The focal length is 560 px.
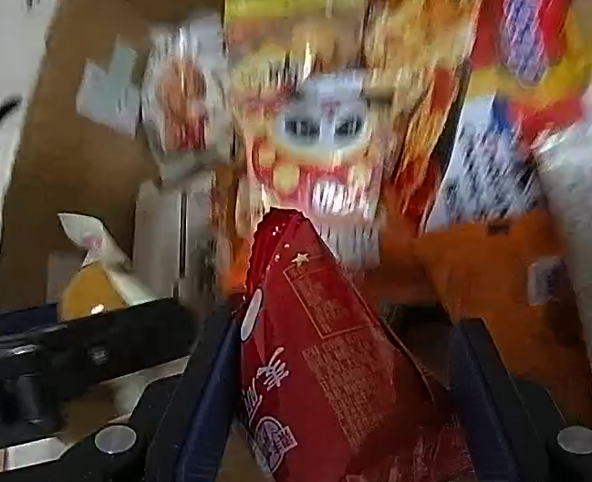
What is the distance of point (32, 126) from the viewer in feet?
1.043

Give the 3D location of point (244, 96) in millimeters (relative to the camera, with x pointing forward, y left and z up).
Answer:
(294, 29, 78)

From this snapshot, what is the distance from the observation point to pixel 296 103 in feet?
0.860

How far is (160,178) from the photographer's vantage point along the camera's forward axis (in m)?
0.393

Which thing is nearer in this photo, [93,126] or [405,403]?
[405,403]

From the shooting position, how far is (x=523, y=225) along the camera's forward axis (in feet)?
0.691

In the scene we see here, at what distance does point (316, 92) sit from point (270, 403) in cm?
18.9

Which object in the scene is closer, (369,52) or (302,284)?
(302,284)

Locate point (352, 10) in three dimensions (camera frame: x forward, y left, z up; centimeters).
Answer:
(28.4, -3.0, 12.6)

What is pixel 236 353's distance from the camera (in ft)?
0.388

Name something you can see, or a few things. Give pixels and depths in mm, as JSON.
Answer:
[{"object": "red triangular snack packet", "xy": [338, 388], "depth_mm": 107}]

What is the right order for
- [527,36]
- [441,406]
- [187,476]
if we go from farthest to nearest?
1. [527,36]
2. [441,406]
3. [187,476]

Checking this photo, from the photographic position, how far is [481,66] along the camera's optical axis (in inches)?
9.20

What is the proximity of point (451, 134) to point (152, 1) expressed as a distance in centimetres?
24.0

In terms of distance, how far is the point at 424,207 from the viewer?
0.250 metres

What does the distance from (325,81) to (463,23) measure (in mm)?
76

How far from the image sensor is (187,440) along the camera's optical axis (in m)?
0.086

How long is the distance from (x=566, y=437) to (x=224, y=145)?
283 millimetres
